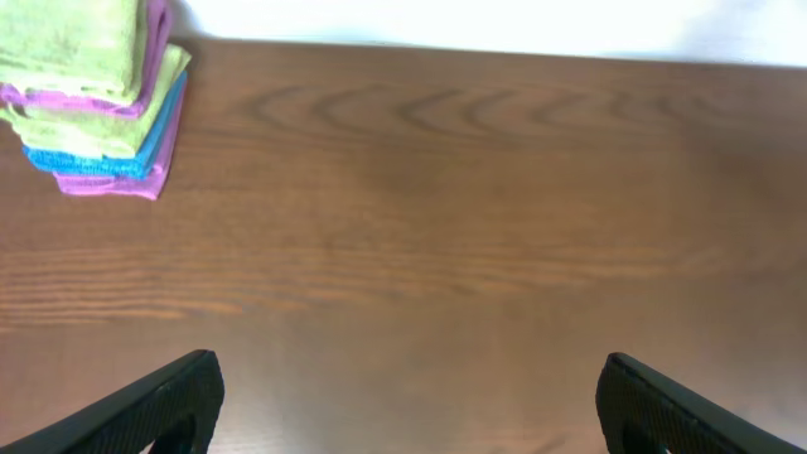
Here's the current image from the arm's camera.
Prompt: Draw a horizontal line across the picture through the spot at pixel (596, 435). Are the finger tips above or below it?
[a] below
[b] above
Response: [b]

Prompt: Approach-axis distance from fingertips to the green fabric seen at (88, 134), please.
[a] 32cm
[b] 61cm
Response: [a]

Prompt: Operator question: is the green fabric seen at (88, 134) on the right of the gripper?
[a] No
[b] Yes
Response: [a]

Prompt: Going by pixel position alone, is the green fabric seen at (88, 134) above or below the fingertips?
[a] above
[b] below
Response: [a]

